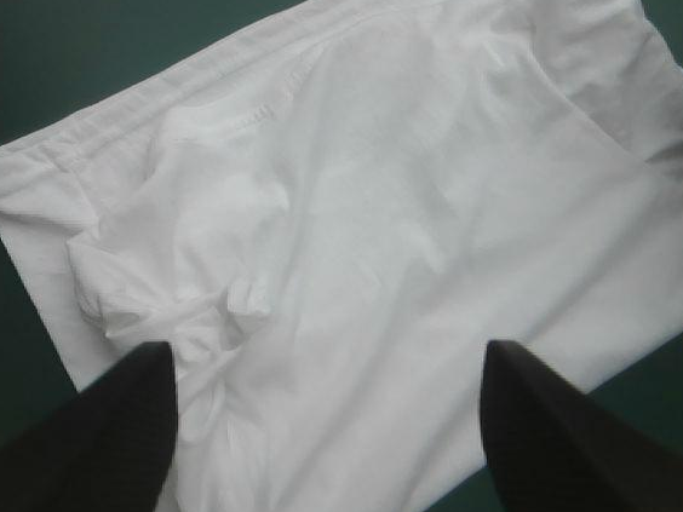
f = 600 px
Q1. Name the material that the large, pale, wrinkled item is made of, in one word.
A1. Fabric

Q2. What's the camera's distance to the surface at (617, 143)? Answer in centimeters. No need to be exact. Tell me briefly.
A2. I'd estimate 42 centimeters.

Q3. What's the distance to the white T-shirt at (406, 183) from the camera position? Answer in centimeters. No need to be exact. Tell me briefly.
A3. Estimated at 39 centimeters.

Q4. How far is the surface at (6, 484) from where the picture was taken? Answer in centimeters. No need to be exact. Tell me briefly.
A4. The depth is 7 centimeters.

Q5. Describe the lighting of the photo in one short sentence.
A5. The lighting is dim and soft, with only faint shadows.

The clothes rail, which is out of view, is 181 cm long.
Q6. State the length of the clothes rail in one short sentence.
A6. The clothes rail is 181 cm long.

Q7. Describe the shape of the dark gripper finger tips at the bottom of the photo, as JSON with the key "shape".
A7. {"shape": "rounded"}

